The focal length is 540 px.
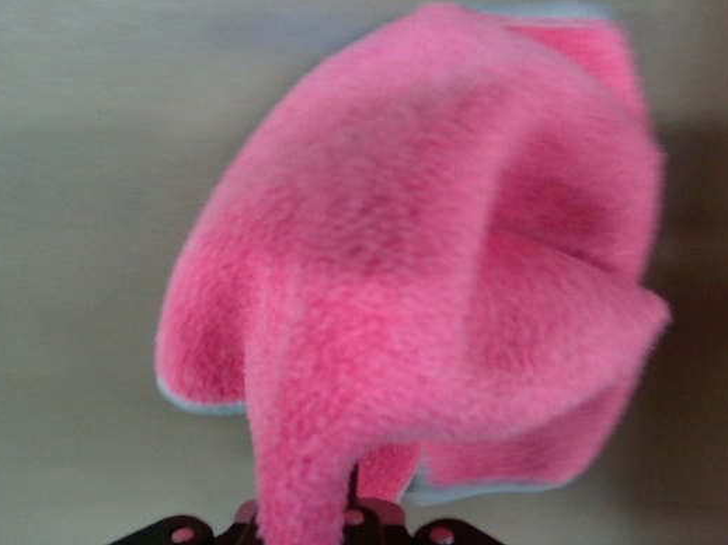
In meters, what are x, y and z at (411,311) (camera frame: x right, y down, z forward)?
(0.010, 0.008, 0.113)

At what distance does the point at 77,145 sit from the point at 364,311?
0.106 m

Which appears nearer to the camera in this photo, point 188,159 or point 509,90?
point 509,90

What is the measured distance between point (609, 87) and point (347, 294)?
9.3 centimetres

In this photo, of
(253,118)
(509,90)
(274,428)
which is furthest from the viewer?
(253,118)

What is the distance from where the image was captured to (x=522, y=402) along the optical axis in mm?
122

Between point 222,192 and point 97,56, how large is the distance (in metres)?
0.058

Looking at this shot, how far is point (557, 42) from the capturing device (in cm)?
14.4

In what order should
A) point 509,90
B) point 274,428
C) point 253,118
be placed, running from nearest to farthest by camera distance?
point 274,428 < point 509,90 < point 253,118

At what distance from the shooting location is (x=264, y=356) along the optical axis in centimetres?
11.6

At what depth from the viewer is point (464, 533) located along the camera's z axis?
0.356ft

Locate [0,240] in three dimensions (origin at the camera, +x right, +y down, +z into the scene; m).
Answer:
(-0.114, -0.010, 0.169)

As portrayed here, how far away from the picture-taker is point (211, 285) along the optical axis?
0.130m

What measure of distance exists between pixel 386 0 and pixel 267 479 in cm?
12.2

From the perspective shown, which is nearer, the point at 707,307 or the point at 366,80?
the point at 366,80

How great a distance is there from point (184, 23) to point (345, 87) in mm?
49

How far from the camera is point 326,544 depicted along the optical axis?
104mm

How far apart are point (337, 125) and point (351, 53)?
0.088ft

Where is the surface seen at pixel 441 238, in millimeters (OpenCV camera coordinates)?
(17, -7, 118)

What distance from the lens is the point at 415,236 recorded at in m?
0.117

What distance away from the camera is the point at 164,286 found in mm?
174

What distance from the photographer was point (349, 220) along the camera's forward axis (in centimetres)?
11.9

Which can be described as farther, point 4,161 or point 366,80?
point 4,161
